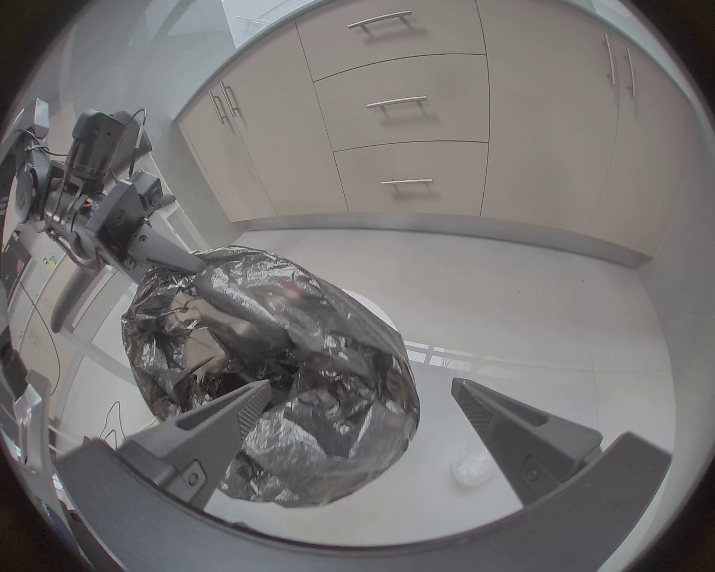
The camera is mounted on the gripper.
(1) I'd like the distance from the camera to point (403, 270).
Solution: About 59.1 centimetres from the camera.
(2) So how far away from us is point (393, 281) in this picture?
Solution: It's roughly 57.1 centimetres from the lens.
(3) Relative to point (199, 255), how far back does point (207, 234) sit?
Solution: Point (207, 234) sits 73.9 centimetres further back.
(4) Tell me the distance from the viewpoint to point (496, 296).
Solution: Roughly 45.4 centimetres from the viewpoint.
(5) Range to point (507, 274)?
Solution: It's roughly 48.8 centimetres from the lens.
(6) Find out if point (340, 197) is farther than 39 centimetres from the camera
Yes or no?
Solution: yes
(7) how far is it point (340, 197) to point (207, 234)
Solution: Estimated: 79.6 centimetres.
